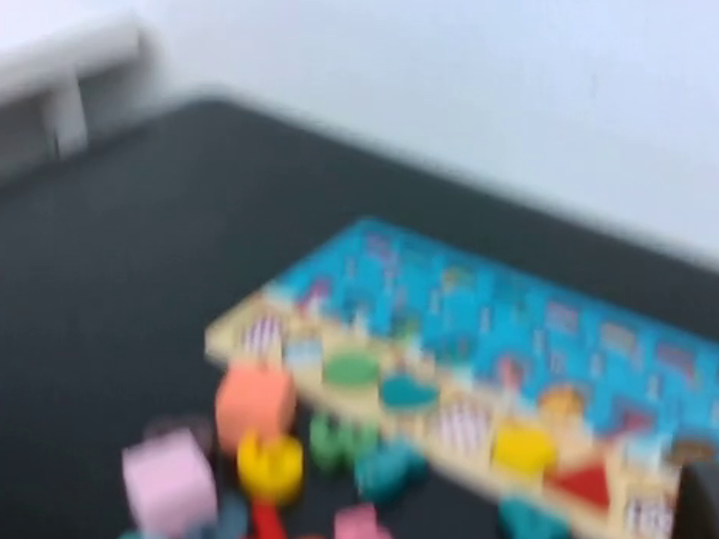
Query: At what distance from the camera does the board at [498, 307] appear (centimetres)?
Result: roughly 54.4 cm
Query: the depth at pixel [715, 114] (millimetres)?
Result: roughly 552 mm
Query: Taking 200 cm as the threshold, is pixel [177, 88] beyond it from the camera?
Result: nope
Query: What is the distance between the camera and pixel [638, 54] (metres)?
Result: roughly 0.565 m
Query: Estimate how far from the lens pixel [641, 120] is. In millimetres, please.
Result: roughly 584 mm
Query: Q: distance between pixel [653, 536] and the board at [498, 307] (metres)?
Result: roughly 0.168 m
